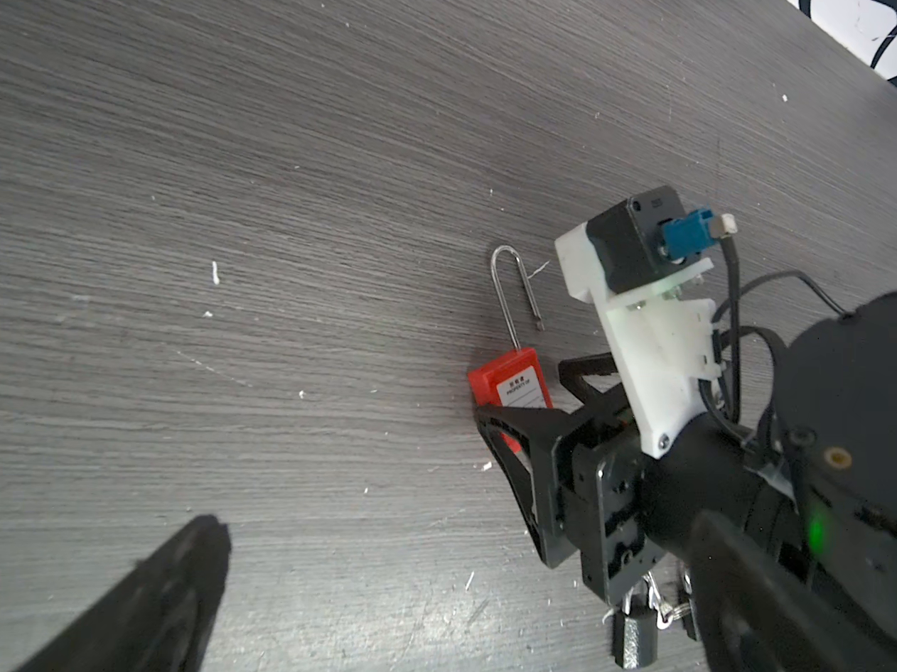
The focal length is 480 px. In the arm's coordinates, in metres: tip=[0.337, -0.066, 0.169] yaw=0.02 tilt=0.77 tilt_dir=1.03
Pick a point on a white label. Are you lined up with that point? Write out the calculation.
White label: pixel (521, 388)
Going straight down, the gripper lands at: (297, 436)
Gap right in the picture ≈ 0.118 m
Gap up in the picture ≈ 0.019 m
Picture right, in the arm's axes = (cos(yaw), sin(yaw)) = (cos(0.02), sin(0.02)) = (1.000, 0.020)
Picture up, in the arm's axes = (-sin(yaw), cos(yaw)) = (-0.020, 1.000)
Move = gap right × picture right + gap up × picture up = 0.118 × (1.000, 0.020) + 0.019 × (-0.020, 1.000) = (0.118, 0.021) m
Target = tip + move = (0.337, -0.066) + (0.118, 0.021) = (0.455, -0.045) m
Length of the move = √(0.118² + 0.021²) = 0.120 m
Lined up (within 0.02 m)? 0.120 ≥ 0.02, so no
